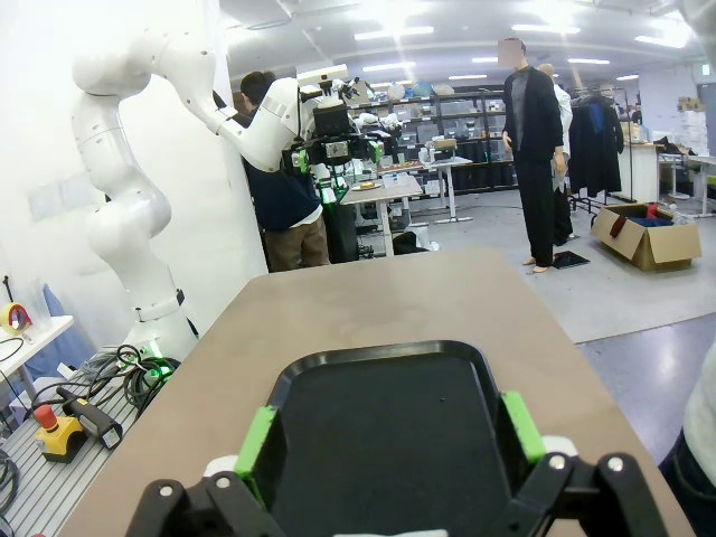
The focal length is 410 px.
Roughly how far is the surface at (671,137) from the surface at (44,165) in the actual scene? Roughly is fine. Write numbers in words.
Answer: Seven hundred fifty-six centimetres.
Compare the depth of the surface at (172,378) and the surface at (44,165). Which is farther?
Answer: The surface at (44,165).
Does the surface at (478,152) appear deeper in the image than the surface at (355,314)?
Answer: Yep.
